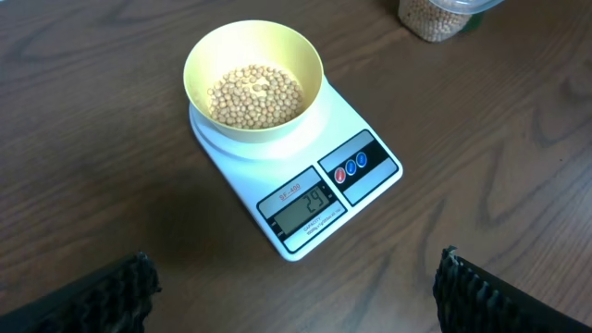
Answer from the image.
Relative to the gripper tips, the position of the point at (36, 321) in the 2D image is lower.
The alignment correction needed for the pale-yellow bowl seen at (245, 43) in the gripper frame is 51 millimeters left and 52 millimeters up.
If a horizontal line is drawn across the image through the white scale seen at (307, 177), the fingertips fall below it.
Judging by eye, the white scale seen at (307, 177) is 288 millimeters from the camera.
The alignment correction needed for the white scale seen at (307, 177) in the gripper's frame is 9 millimeters right and 63 millimeters down.
